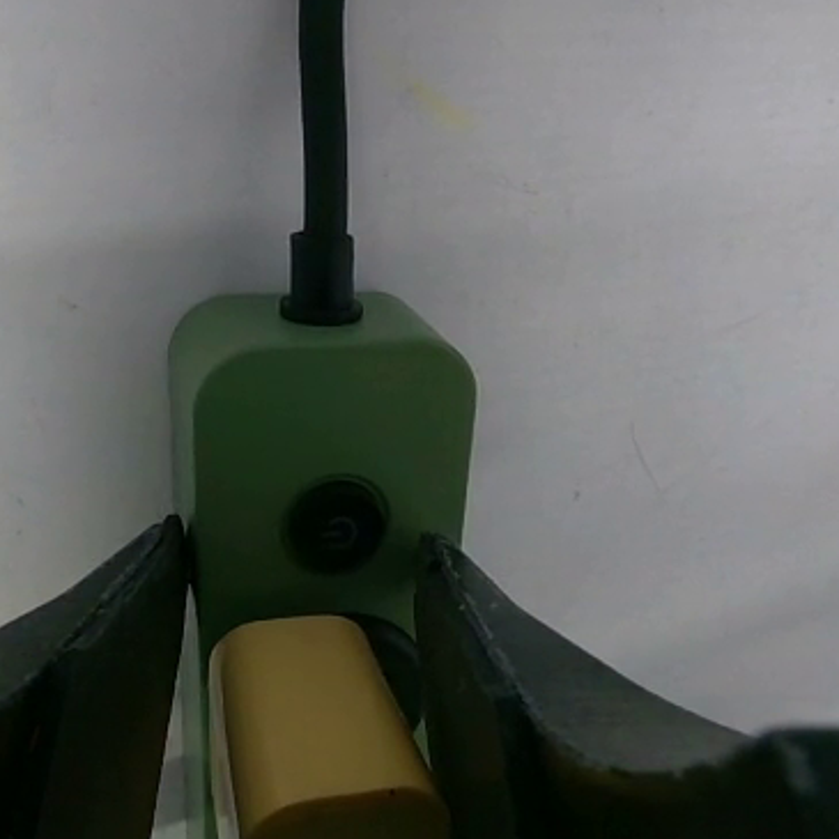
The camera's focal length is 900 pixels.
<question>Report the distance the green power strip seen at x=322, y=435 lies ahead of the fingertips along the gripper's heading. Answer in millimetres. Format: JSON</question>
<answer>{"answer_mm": 7}</answer>
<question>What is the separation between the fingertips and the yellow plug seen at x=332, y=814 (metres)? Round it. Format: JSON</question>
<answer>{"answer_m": 0.05}</answer>
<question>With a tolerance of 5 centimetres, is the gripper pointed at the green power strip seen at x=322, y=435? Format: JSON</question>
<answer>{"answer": true}</answer>
